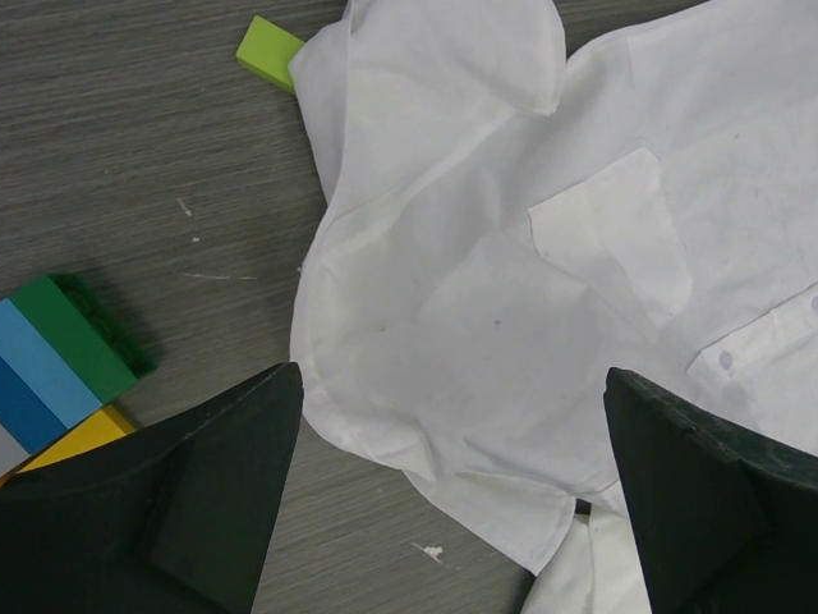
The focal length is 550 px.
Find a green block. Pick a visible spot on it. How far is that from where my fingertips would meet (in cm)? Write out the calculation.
Where the fingertips would meet: pixel (449, 376), depth ≈ 14.9 cm
Green block: pixel (267, 50), depth ≈ 28.9 cm
Ahead = object depth - fingertip depth = 28.9 - 14.9 = 14.0 cm
Right of the fingertips ≈ -9.9 cm
Down from the fingertips ≈ -15.4 cm
Distance = sqrt(ahead^2 + right^2 + down^2) = sqrt(14.0^2 + (-9.9)^2 + (-15.4)^2) = 23.0 cm
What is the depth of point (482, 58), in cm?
28.2
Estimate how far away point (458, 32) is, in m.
0.274
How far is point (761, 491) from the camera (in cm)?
7.4
